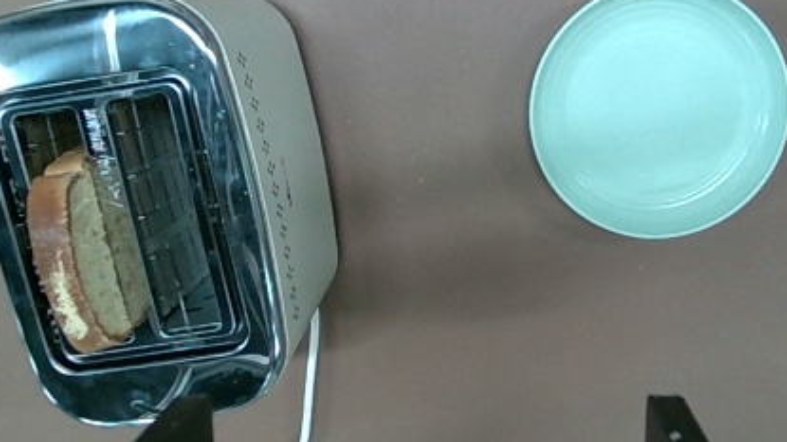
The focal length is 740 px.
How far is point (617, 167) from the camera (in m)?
0.581
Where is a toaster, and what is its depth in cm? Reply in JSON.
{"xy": [179, 88], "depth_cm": 39.3}
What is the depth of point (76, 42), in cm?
38.8
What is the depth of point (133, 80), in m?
0.391
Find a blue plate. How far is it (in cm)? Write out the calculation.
Pixel: (658, 92)
Edges: (566, 202), (754, 14)
Span in pixels = sqrt((754 - 566)**2 + (202 - 14)**2) = 266 px
Real span ~ 19.9 cm
Distance from the camera = focal length * real span / span in pixels = 740 * 19.9 / 266 = 55.4 cm
